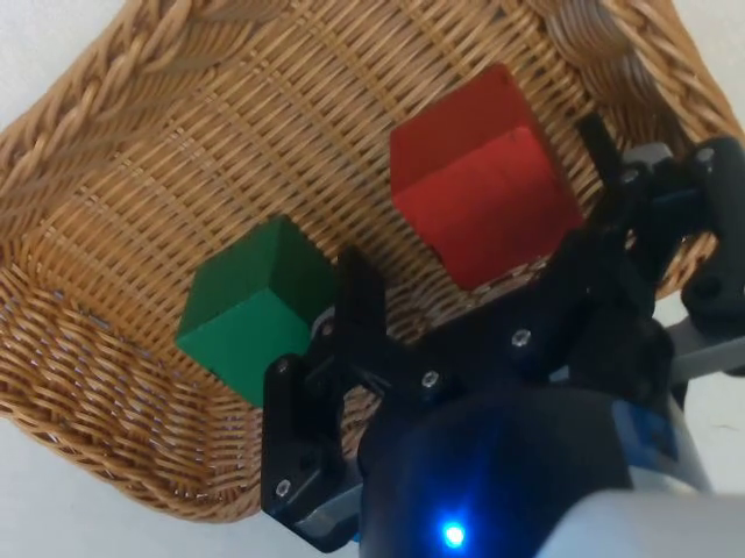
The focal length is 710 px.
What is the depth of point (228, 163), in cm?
29.3
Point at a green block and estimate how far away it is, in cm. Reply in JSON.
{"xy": [256, 306], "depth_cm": 26.5}
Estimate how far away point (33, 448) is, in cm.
42.1
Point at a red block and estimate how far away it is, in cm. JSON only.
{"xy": [483, 174], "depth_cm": 23.2}
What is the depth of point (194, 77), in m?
0.26
